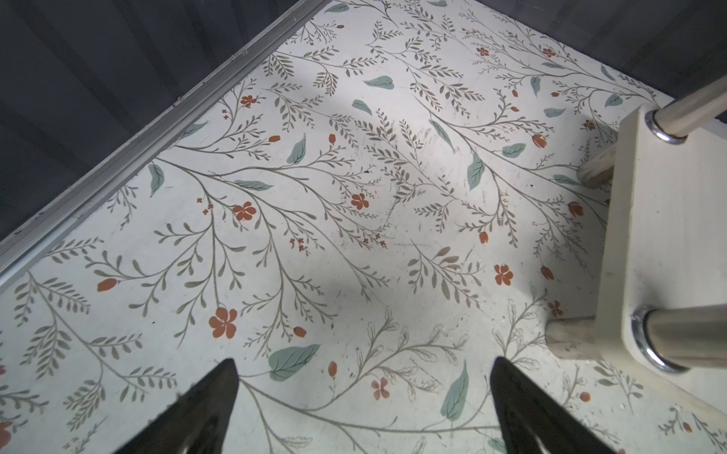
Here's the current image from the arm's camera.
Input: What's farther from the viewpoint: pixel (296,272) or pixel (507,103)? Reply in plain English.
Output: Pixel (507,103), by depth.
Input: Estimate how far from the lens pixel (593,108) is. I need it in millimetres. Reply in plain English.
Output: 294 mm.
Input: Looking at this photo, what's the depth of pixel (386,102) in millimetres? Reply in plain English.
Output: I'd estimate 257 mm.
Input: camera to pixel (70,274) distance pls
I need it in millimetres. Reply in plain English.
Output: The camera is 167 mm from pixel (70,274).
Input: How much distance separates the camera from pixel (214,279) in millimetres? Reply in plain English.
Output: Maybe 177 mm.
